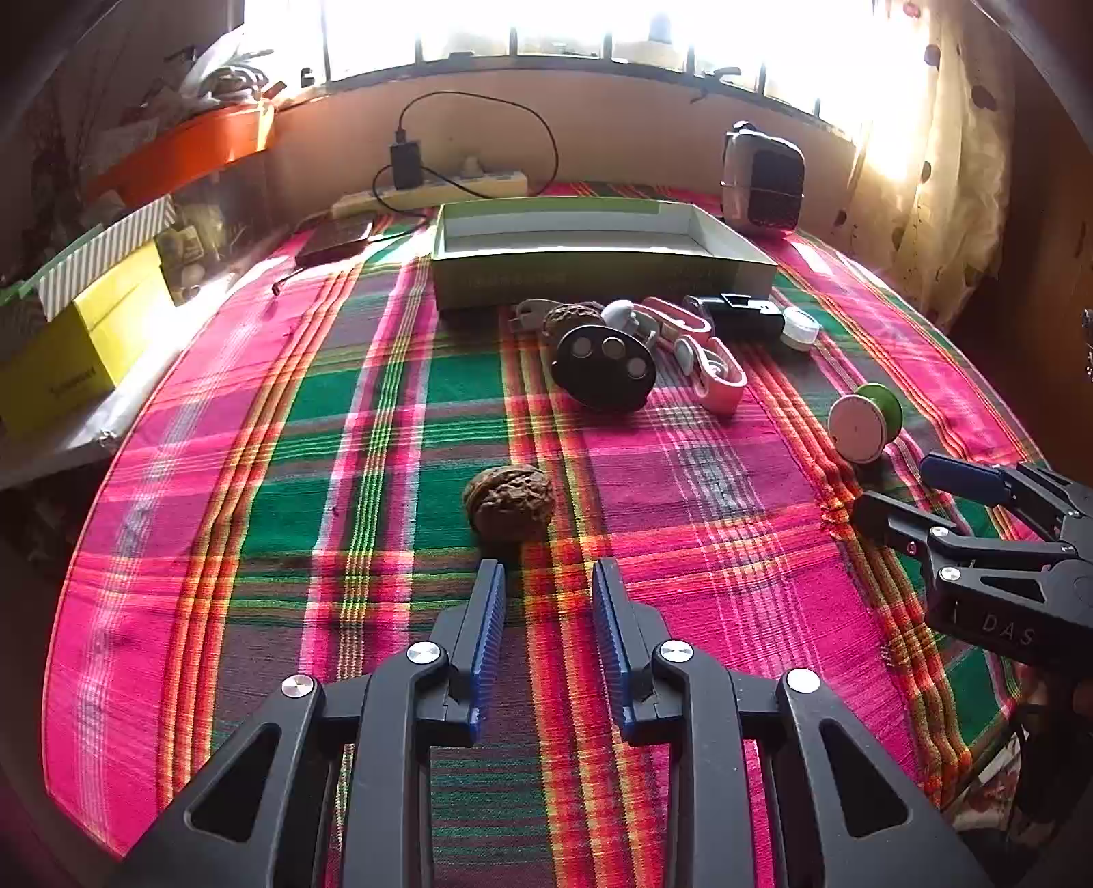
Query: When the plaid cloth at (x=279, y=522) is moved to the walnut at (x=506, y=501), does it go right or left in the photo?
Result: right
Query: Which is it for the plaid cloth at (x=279, y=522) to reach the power strip: farther from the camera, or closer to it?
Result: farther
Query: Is the width of the walnut shorter than 0.01 m?
Result: no
Query: For moving the power strip to the plaid cloth at (x=279, y=522), state the direction in the image: up or down.
Result: down
Query: Suppose the power strip doesn't move. Would the walnut have to travel farther from the camera or closer to the camera to reach it?
Result: farther
Query: For moving the walnut to the power strip, state the direction in the image: up or down.
Result: up
